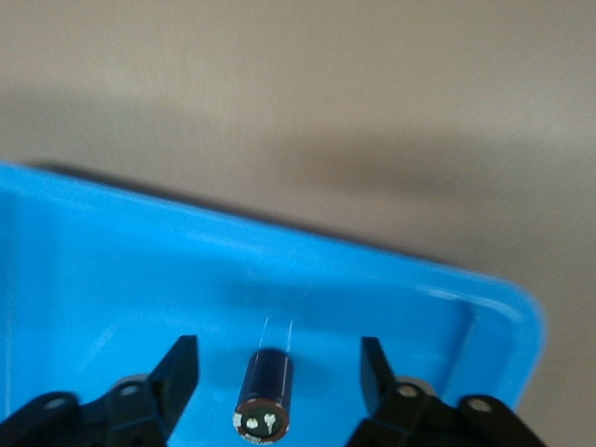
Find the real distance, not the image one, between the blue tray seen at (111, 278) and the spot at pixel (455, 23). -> 24.6 centimeters
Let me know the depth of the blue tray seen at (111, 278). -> 22.5 centimeters
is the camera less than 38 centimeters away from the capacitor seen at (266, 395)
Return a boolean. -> true
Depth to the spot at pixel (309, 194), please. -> 21.0 centimeters
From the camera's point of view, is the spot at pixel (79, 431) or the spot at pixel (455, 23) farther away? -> the spot at pixel (455, 23)
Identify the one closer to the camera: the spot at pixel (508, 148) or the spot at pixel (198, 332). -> the spot at pixel (508, 148)
